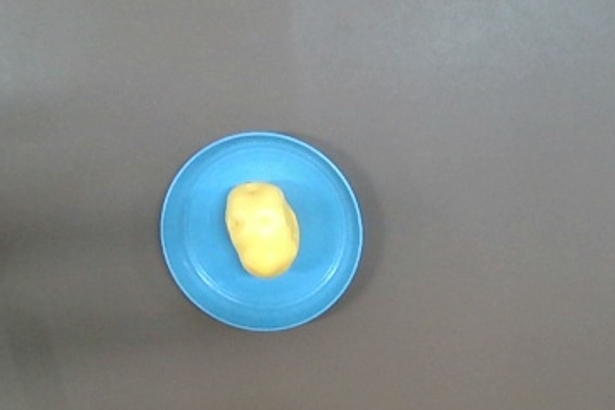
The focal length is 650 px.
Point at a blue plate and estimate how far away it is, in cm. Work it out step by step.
Location: (209, 273)
Edges: (160, 231), (362, 231)
Span in pixels = 362 - 160 = 202 px
Physical span ≈ 19.6 cm
Depth = focal length × physical span / span in pixels = 650 × 19.6 / 202 = 63.1 cm
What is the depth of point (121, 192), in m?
0.649
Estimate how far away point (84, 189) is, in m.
0.650
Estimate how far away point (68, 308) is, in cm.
67.7
